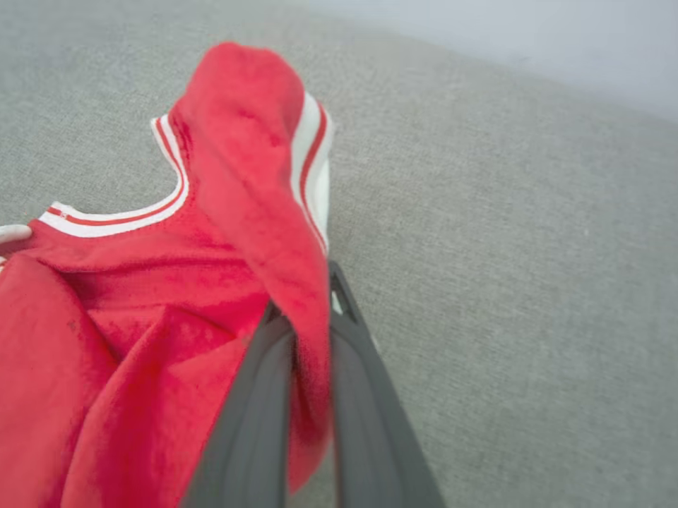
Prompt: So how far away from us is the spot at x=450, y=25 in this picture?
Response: About 0.41 meters.

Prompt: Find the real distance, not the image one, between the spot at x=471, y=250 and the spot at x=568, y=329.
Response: About 0.07 meters.

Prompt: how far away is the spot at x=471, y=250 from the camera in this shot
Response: About 0.21 meters.

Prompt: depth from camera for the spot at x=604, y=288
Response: About 0.21 meters.

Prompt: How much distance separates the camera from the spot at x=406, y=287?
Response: About 0.20 meters.

